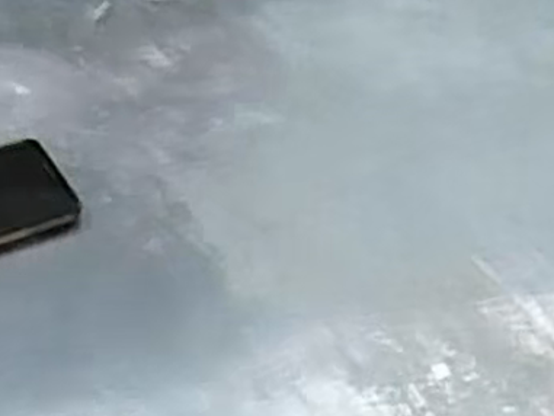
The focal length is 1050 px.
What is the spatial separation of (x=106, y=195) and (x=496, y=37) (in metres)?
0.35

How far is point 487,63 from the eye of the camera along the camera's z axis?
2.567 feet

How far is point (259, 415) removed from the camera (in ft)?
1.68

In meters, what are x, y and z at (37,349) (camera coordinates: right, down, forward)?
(-0.122, 0.073, 0.524)

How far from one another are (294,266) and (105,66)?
0.22 metres

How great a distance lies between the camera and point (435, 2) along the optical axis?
83.5 cm

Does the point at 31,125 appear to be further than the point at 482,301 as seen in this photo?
Yes

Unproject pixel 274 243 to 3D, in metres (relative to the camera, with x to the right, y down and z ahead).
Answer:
(-0.002, 0.020, 0.598)

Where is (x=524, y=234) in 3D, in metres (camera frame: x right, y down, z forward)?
(0.140, 0.015, 0.626)

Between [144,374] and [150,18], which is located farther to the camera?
[150,18]

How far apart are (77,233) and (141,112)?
124mm

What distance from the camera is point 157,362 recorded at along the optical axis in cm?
52.7

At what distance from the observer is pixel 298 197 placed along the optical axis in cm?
62.7

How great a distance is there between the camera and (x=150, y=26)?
29.55 inches

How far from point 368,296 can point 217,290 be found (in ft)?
0.27

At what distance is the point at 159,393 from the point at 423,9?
432mm

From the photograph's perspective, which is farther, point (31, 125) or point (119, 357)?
point (31, 125)

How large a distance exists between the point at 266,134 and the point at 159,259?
0.447 ft

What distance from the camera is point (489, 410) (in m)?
0.54

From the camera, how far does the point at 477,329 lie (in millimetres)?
575

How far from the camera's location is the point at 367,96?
71.1 cm

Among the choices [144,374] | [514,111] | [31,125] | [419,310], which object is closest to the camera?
[144,374]

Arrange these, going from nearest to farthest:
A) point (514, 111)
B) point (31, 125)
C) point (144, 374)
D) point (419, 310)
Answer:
point (144, 374) < point (419, 310) < point (31, 125) < point (514, 111)
